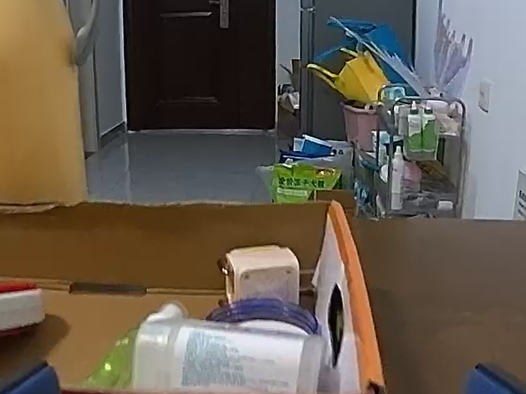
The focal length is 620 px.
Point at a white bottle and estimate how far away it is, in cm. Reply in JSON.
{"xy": [226, 358], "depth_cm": 26.3}
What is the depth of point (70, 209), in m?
0.42
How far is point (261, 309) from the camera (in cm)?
38.8
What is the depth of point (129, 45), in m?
4.58
